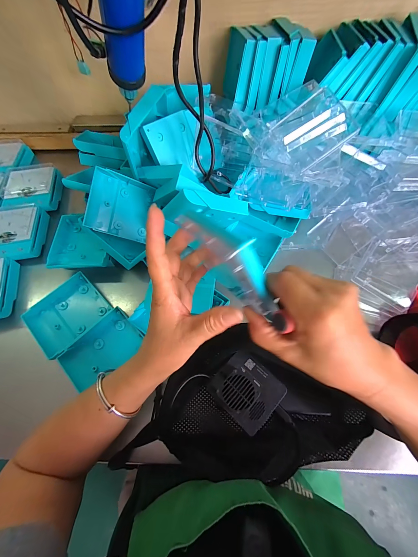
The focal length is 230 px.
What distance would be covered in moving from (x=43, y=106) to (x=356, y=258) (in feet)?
2.50

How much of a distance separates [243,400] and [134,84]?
40.4 cm

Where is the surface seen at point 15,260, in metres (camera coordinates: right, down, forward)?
(-0.361, -0.034, 0.424)

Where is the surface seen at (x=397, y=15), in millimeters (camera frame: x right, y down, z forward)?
(332, -463, 399)

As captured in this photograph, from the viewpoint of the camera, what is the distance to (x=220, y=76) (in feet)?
1.57

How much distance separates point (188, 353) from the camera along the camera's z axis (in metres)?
0.20

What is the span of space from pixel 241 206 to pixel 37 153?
0.57 m

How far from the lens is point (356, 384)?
0.18m

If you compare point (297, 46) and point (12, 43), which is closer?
point (297, 46)

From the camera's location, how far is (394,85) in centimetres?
37.7

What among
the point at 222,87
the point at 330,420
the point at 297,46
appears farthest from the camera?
the point at 222,87

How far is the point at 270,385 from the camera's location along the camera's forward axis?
28.6cm

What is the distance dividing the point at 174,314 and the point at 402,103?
0.53 m

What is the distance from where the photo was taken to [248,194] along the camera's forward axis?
1.389ft

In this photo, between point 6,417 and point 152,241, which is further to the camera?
point 6,417

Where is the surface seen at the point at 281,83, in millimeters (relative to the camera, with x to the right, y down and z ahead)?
(128, -344, 399)

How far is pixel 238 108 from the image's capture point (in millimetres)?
428

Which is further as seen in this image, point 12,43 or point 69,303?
point 12,43

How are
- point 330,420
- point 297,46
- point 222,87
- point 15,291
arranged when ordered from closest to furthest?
point 330,420 < point 297,46 < point 15,291 < point 222,87

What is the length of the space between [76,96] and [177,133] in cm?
36.5

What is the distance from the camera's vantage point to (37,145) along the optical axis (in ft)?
1.85

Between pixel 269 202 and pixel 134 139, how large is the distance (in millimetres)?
257

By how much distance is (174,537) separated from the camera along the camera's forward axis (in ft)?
0.58
